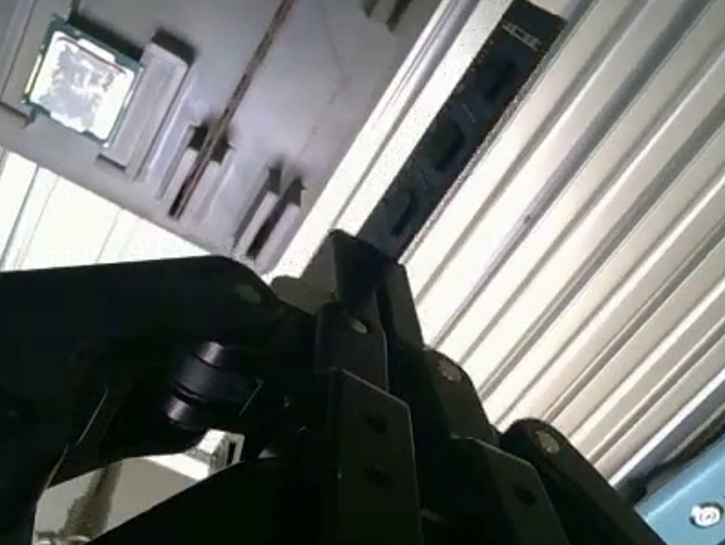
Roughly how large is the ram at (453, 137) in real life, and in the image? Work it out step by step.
True size ≈ 5.4 cm
Endpoints: (379, 245), (542, 9)
Apparent size = √((542 - 379)² + (245 - 9)²) = 287 px
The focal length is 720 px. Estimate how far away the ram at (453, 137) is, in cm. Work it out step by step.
Distance = focal length · true size / apparent size = 720 · 5.4 / 287 = 13.5 cm
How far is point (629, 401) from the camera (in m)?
0.377
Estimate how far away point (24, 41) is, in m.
0.272
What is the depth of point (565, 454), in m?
0.113
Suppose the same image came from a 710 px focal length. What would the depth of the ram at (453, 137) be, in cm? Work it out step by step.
Distance = focal length · true size / apparent size = 710 · 5.4 / 287 = 13.4 cm
